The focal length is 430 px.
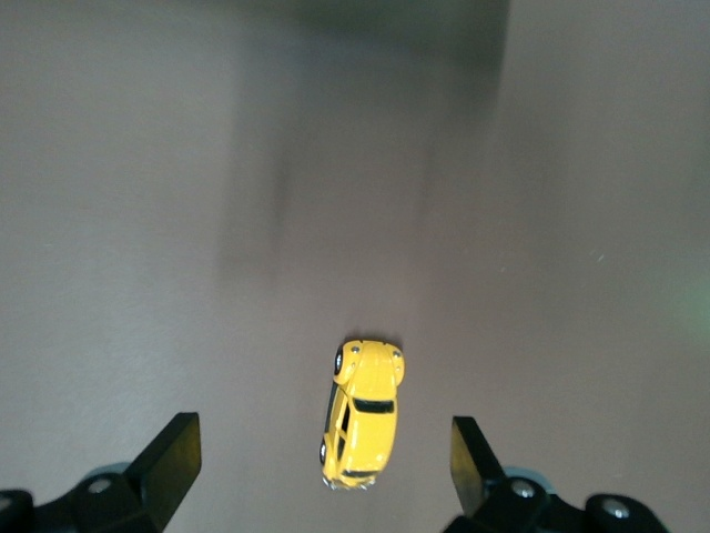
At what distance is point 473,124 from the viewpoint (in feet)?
1.035

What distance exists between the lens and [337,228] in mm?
298

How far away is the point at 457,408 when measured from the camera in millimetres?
340

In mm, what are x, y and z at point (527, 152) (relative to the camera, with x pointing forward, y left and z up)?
(330, -131, 89)

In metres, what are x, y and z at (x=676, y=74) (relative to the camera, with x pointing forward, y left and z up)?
(0.359, -0.269, 0.163)

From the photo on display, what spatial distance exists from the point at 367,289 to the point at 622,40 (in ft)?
0.942

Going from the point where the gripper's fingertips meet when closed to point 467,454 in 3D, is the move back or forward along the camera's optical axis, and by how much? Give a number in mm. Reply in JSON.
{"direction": "back", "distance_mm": 40}

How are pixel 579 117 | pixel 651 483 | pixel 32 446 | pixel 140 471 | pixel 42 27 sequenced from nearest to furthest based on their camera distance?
pixel 140 471 < pixel 42 27 < pixel 32 446 < pixel 579 117 < pixel 651 483

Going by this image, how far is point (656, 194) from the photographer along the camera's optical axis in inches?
14.48

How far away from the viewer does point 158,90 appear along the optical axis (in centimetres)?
25.9

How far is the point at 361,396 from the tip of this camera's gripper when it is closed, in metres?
0.131

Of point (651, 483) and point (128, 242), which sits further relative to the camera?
point (651, 483)

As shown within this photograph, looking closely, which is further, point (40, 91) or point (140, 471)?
point (40, 91)

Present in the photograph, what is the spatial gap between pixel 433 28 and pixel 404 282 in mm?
181

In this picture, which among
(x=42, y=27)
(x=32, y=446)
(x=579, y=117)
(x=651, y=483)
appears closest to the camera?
(x=42, y=27)

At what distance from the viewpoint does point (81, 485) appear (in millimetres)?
104

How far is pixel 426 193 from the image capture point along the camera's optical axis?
31.2 centimetres

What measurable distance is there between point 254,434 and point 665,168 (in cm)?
40.0

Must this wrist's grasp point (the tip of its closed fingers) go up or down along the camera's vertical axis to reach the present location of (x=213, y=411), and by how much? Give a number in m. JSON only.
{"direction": "down", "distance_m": 0.037}

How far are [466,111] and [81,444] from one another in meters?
0.344

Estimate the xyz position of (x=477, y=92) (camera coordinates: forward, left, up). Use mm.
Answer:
(314, -88, 129)

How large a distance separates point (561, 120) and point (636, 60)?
0.087m

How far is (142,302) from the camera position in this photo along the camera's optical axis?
0.270 metres

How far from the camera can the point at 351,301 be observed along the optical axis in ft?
1.006

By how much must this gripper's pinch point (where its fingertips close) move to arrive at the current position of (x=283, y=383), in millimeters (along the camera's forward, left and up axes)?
(137, 41, -21)

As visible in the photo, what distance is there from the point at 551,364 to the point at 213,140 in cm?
31.4

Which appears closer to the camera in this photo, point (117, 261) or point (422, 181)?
point (117, 261)
